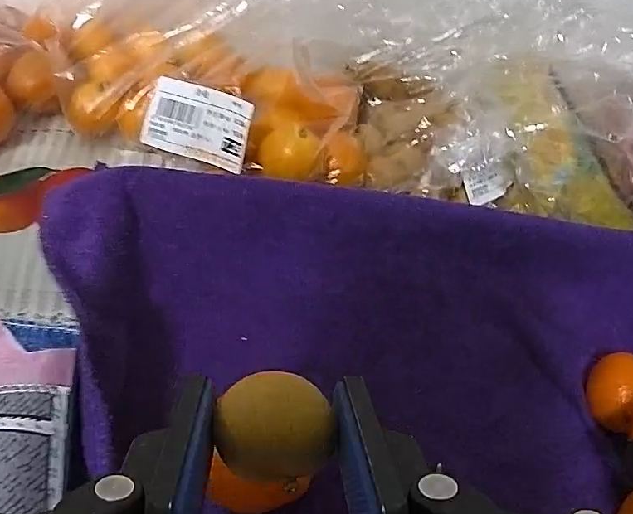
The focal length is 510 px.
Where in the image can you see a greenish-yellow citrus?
(276, 424)

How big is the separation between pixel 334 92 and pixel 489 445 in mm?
193

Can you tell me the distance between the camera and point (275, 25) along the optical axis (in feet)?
0.787

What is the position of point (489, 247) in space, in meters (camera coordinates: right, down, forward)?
(0.089, -0.005, 0.252)

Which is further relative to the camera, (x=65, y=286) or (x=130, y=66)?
(x=130, y=66)

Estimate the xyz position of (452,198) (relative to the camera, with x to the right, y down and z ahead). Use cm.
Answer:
(7.3, -3.1, 26.5)

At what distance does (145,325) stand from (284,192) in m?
0.081

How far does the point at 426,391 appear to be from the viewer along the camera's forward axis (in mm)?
216

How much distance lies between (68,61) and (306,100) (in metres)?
0.136

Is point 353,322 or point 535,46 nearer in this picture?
point 353,322

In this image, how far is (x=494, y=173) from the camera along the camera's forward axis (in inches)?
10.72

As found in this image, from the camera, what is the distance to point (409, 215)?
23.6cm

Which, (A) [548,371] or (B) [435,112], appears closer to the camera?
(A) [548,371]

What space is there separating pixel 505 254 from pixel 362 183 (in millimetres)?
85

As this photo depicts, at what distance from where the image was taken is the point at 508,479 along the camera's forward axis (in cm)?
20.1

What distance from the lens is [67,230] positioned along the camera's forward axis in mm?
178

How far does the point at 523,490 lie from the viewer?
0.655 feet

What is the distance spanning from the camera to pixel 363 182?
268 millimetres

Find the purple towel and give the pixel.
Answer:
[364, 282]
